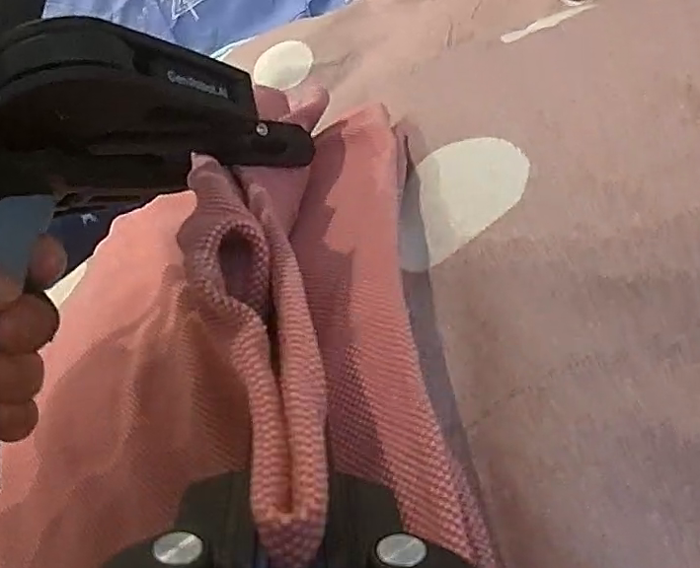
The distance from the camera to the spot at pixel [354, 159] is 9.4 in.
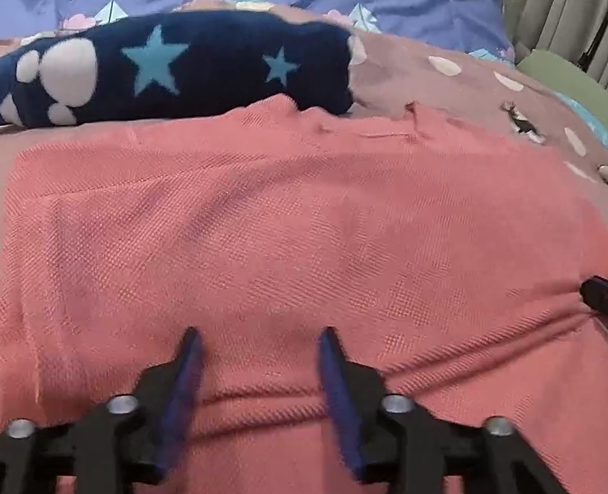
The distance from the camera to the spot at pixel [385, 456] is 2.6 in.
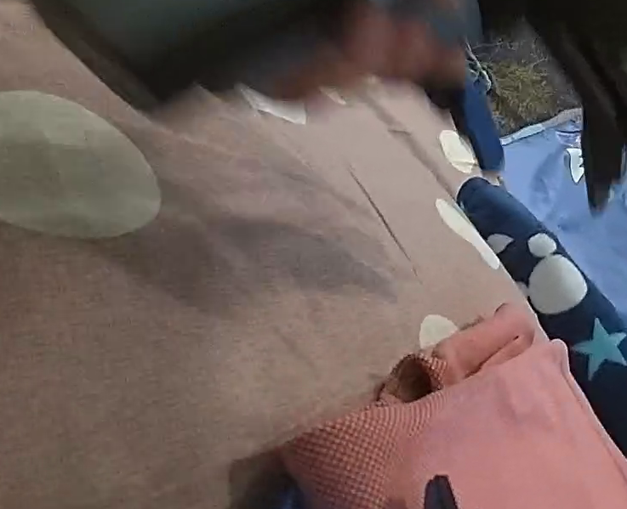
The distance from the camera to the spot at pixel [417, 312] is 8.8 in.
